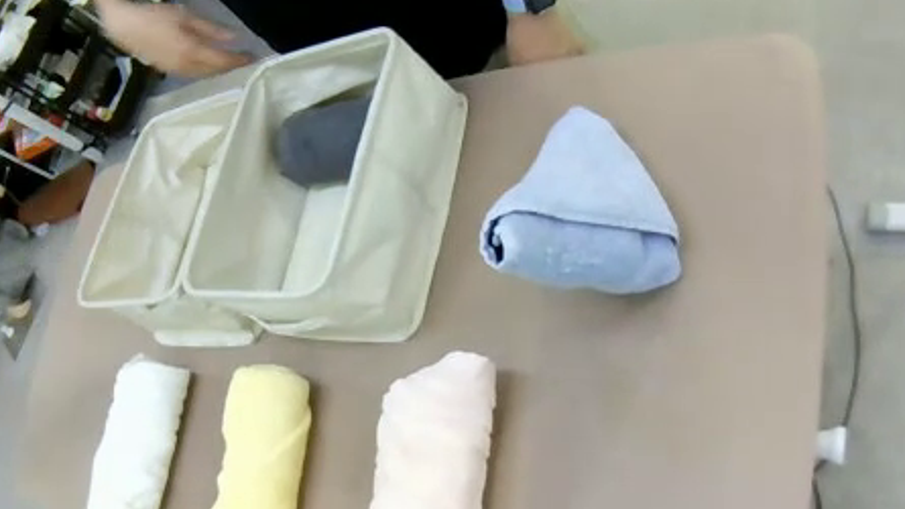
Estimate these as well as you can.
Query: Work out how far the light blue cone-folded terry towel is from the camera's viewpoint. Measure in inches.
Result: 20.0 in
Query: How wide should I open the fingers to get around the light blue cone-folded terry towel, in inches?
Result: 5.5 in
